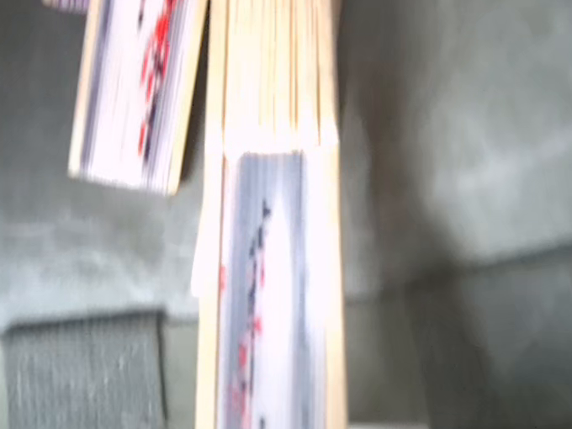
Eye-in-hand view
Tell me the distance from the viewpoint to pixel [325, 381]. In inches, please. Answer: Its depth is about 3.6 inches.
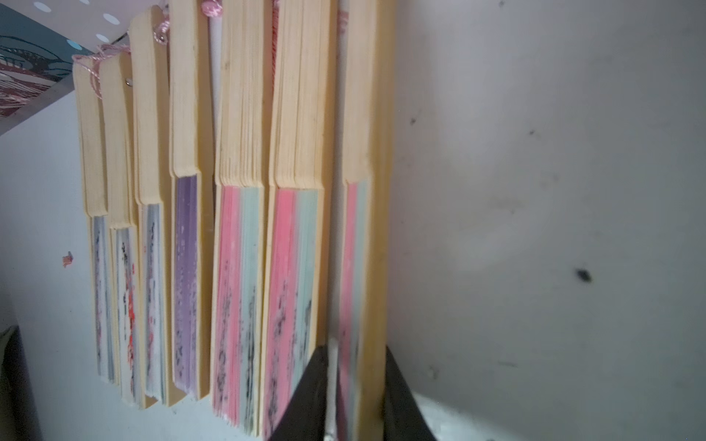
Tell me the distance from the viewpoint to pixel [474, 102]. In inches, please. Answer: Its depth is about 3.1 inches.
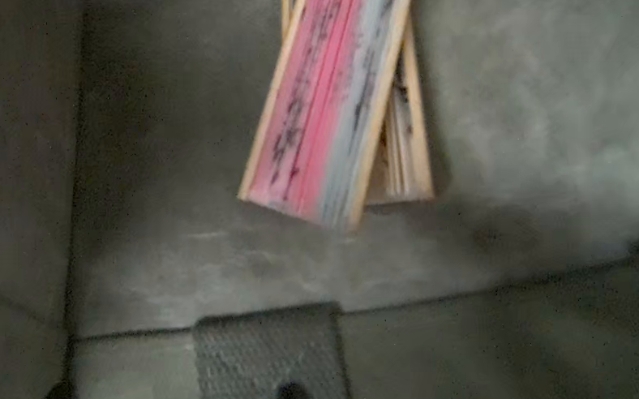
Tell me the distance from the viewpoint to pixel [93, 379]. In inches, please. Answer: Its depth is about 6.9 inches.
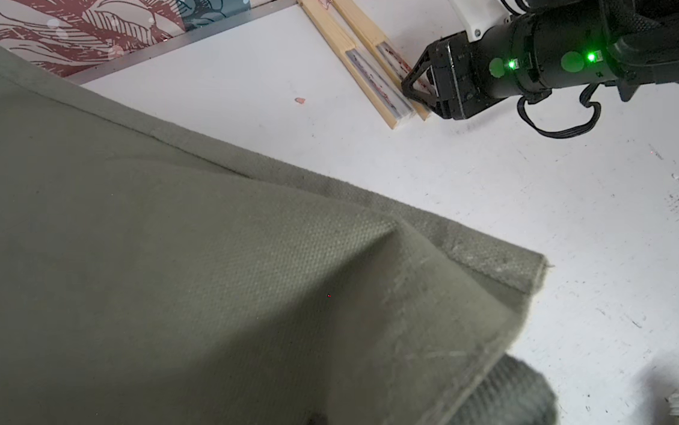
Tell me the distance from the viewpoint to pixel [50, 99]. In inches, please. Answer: Its depth is about 7.1 inches.
